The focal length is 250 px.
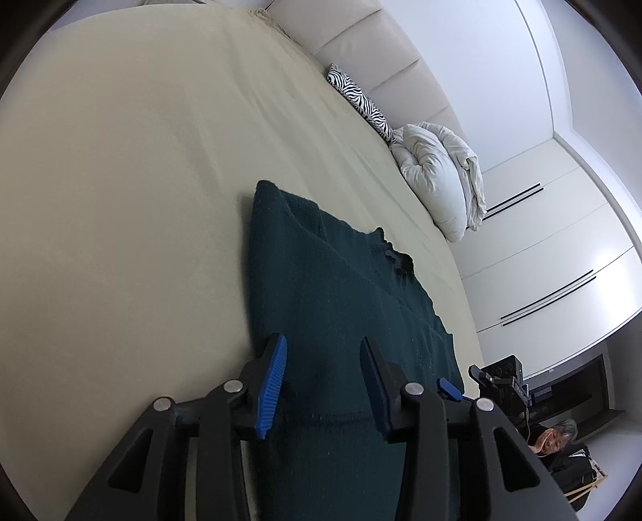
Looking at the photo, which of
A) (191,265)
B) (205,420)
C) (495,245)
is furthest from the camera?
(495,245)

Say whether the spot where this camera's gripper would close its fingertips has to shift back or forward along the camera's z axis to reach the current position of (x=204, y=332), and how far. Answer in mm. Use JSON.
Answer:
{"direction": "back", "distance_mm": 25}

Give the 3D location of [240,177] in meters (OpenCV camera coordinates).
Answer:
(-0.062, -0.076, 0.172)

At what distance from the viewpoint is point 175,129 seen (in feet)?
0.433

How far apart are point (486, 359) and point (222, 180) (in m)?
2.196

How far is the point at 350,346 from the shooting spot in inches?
6.51

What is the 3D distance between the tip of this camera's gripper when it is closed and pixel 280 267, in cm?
5.0

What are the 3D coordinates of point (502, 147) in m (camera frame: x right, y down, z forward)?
(1.824, -1.292, 1.715)

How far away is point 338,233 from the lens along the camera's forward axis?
0.245 meters

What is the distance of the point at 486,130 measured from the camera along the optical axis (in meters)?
1.586

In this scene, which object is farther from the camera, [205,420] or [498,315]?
[498,315]

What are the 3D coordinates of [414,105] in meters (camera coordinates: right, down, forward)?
(0.665, -1.223, 1.356)

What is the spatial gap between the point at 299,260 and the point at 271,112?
23.8 centimetres

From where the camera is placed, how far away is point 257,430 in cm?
5.9

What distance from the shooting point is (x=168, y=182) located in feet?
0.385

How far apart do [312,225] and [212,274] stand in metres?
0.104

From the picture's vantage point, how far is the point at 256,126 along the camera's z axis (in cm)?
22.4

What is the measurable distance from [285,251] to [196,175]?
0.080m

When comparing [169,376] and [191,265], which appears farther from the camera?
[191,265]

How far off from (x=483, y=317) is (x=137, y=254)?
2240mm

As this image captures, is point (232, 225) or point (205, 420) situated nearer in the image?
point (205, 420)

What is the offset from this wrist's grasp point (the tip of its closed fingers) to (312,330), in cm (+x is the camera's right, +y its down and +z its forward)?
(-0.5, -0.3, 1.3)

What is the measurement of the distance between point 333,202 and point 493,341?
204.5 centimetres

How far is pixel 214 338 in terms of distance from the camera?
0.108 meters

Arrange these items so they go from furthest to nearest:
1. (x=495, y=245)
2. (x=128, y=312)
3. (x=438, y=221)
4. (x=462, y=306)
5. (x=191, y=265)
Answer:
(x=495, y=245)
(x=438, y=221)
(x=462, y=306)
(x=191, y=265)
(x=128, y=312)

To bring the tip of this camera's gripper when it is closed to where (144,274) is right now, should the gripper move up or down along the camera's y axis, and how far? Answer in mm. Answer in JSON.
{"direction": "up", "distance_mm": 35}

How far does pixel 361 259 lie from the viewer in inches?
10.14
